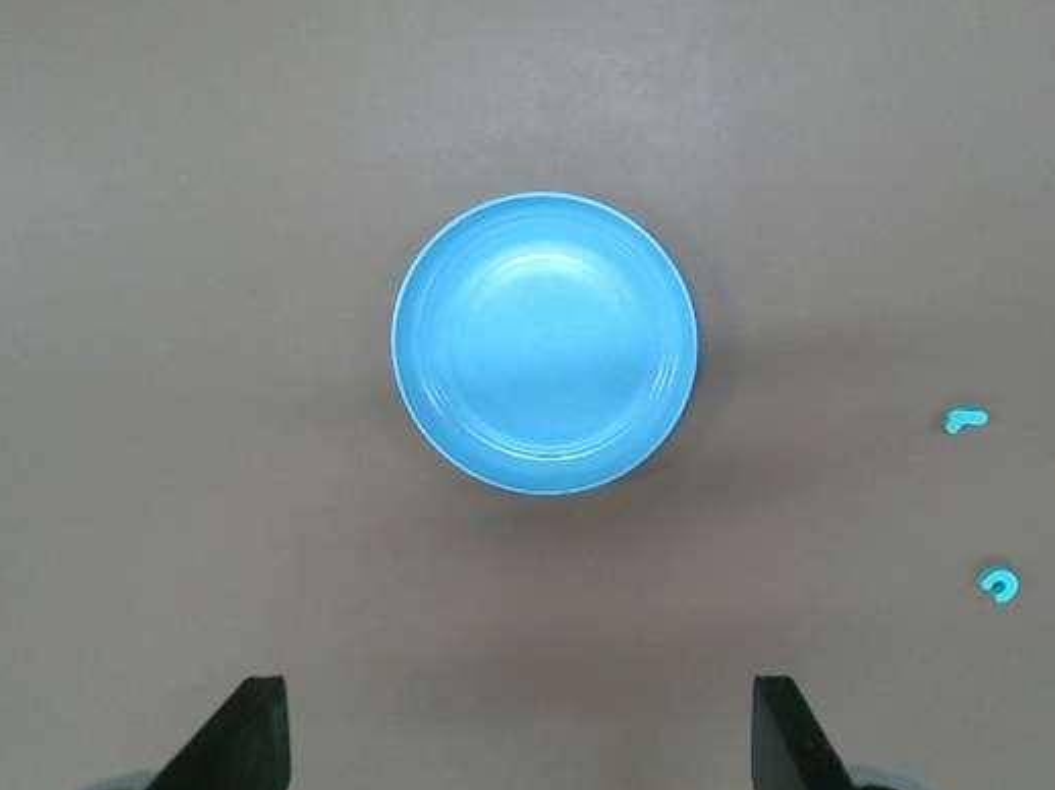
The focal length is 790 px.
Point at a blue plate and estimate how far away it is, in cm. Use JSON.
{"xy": [546, 326], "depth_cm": 52.1}
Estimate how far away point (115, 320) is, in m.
0.541
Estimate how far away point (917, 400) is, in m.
0.526
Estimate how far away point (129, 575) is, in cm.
58.5
